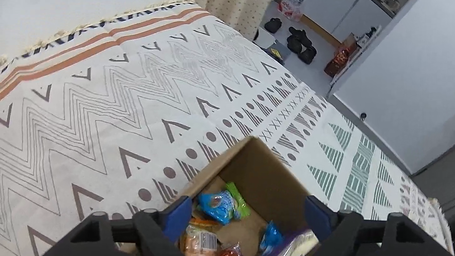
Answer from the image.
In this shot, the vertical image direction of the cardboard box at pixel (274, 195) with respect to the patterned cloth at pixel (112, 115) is down.
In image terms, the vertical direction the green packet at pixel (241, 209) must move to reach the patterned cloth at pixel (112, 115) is up.
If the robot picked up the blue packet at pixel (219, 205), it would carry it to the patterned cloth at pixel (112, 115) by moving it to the left in the frame.
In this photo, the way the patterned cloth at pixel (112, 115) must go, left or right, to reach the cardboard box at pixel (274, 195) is right.
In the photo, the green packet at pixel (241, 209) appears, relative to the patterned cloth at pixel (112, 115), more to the right.
